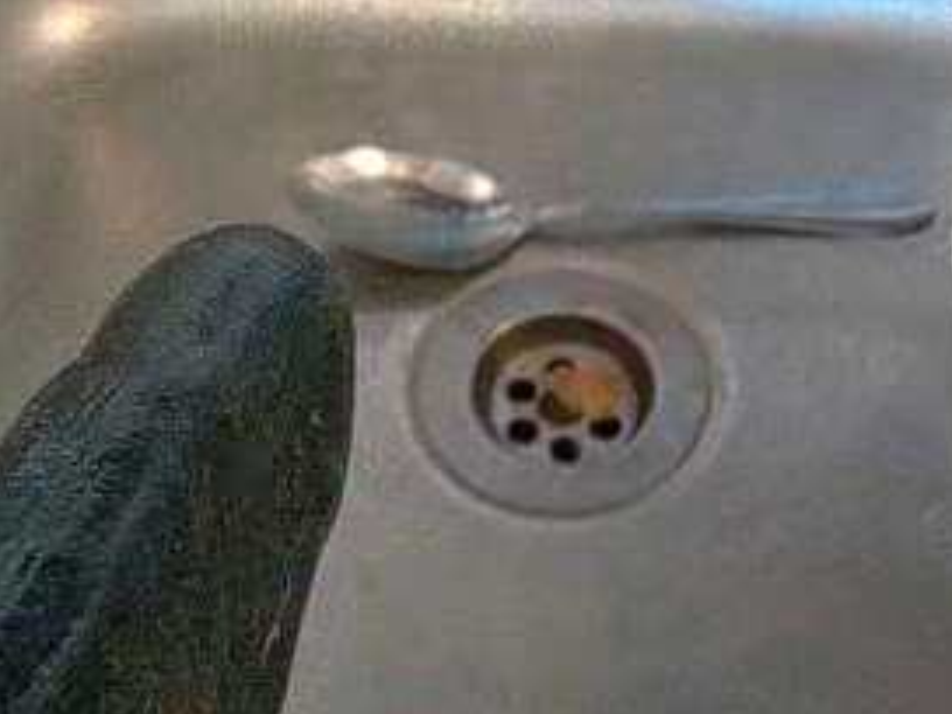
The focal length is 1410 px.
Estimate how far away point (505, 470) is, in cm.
37.1
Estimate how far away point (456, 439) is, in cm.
37.6
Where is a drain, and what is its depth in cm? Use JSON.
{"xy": [561, 383], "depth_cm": 39.2}
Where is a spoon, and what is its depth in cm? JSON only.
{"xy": [404, 208], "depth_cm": 40.4}
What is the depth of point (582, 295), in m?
0.406
